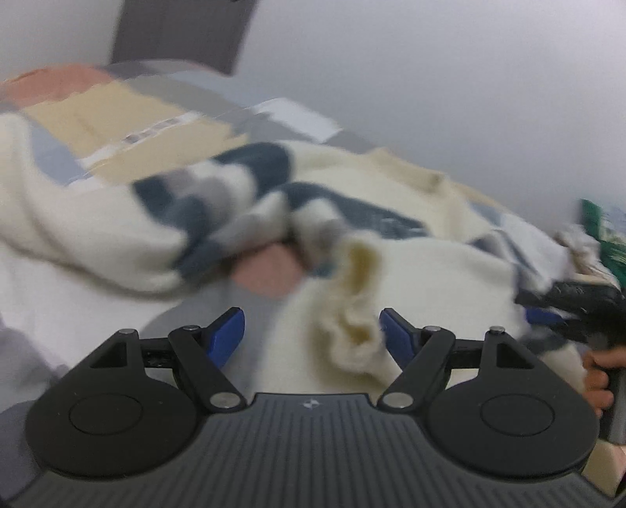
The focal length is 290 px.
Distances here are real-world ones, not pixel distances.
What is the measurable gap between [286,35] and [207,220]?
1.229m

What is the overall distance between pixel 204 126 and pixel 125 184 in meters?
0.225

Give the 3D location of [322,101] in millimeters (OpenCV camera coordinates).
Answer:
(45, -615, 1155)

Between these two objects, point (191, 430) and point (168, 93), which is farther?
point (168, 93)

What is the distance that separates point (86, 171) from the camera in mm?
245

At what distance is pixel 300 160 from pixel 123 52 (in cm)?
189.5

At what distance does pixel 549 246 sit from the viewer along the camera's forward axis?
0.525 metres

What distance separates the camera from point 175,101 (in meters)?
0.469

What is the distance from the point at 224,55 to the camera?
3.787 ft

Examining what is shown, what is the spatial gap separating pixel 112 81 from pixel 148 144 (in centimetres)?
31.4

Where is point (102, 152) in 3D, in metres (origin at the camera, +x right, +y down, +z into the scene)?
(-0.264, -0.113, 0.279)

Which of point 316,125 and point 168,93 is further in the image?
point 316,125

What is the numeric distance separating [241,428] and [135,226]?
0.172 m

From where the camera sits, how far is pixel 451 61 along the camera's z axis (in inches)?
34.94

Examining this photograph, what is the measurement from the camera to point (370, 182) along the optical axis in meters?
0.437

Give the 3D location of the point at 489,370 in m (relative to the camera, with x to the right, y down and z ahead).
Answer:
(0.050, 0.036, 0.064)

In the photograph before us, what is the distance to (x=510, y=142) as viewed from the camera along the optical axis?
3.139 ft

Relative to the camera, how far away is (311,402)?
0.058 meters

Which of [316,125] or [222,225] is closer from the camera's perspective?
[222,225]

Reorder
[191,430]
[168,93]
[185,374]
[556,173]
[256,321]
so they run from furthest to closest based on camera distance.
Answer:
1. [556,173]
2. [168,93]
3. [256,321]
4. [185,374]
5. [191,430]

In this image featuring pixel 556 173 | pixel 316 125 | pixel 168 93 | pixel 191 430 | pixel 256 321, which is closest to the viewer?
pixel 191 430

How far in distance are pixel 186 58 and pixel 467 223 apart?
154.1 centimetres

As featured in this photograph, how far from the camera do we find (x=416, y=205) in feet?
1.479
